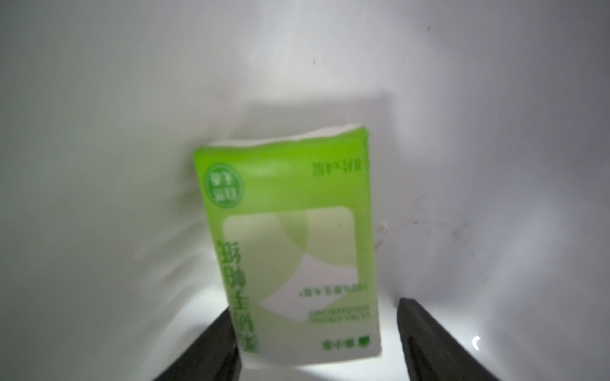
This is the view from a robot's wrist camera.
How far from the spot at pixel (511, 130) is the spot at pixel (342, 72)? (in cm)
6.8 cm or so.
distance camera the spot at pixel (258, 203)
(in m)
Roughly 0.065 m from the viewpoint.
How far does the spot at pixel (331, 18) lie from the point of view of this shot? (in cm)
Around 7.3 cm.
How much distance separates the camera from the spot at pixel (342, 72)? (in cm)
Around 7.7 cm.
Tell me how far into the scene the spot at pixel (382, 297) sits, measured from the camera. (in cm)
Its depth is about 10.7 cm.
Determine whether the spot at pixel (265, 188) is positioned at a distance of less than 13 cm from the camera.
yes
